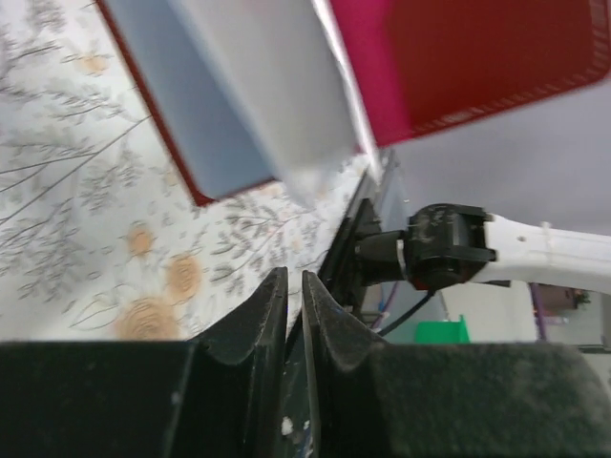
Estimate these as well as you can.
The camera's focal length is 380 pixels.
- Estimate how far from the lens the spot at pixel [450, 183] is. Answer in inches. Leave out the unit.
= 27.0
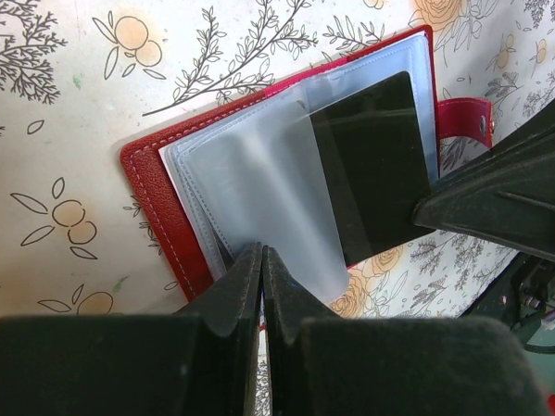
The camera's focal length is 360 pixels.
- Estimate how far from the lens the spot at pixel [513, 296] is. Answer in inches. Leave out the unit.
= 13.4
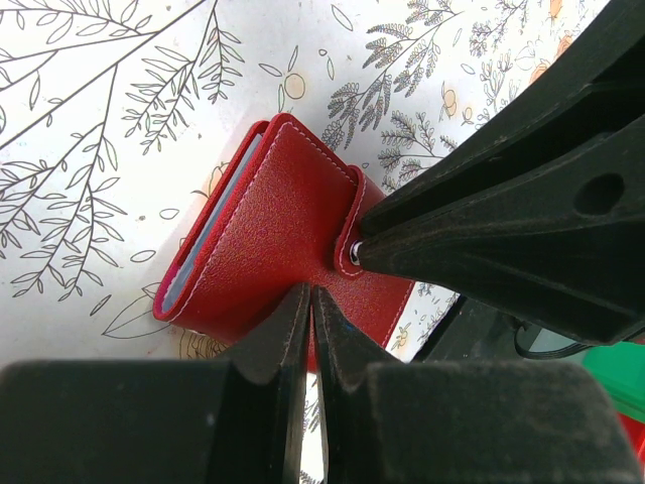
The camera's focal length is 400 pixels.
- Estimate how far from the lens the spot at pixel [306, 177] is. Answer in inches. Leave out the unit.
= 5.4
